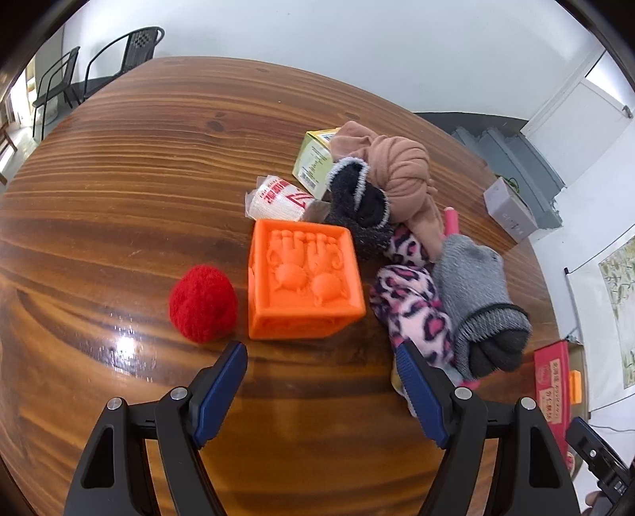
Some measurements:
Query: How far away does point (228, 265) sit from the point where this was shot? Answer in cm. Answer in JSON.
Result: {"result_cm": 16.0}
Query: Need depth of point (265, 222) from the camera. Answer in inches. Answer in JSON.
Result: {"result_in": 4.7}
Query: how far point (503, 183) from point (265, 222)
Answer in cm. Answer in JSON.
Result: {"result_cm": 44.9}
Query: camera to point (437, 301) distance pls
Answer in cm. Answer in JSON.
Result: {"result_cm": 14.9}
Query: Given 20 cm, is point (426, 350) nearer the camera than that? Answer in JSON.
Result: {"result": true}
